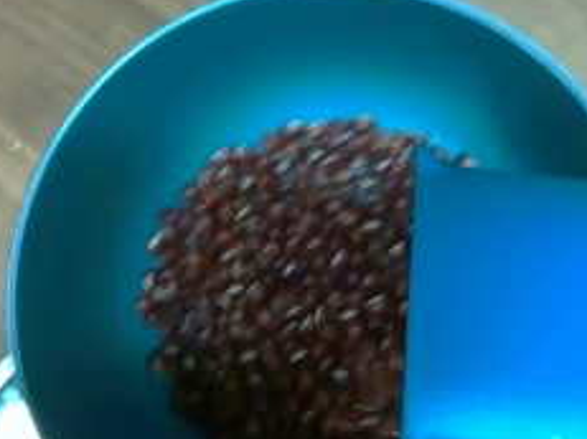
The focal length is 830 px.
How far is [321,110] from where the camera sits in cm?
26.5

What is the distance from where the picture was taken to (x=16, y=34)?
1.074 feet

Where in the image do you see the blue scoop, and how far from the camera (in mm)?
(570, 412), 97 mm

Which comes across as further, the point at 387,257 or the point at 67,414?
the point at 387,257

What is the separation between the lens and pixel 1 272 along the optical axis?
324 millimetres

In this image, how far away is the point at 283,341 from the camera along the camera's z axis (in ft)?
0.879

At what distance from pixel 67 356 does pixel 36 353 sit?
0.048 ft

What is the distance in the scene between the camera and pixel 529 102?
0.732ft

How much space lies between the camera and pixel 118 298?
264mm

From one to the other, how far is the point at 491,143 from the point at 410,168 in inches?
1.18

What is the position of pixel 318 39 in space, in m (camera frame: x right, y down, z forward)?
(0.008, -0.051, 0.238)

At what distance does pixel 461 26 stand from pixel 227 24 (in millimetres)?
61

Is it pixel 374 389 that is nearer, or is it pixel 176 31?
pixel 176 31

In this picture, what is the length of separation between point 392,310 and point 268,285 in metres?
0.041

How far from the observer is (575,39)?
30.9 centimetres

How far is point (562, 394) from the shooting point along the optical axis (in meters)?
0.097

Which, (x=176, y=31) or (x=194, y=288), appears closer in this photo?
(x=176, y=31)

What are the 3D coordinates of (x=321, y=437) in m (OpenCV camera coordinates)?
(0.010, 0.071, 0.265)

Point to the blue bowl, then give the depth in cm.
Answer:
[87, 310], 25.0 cm
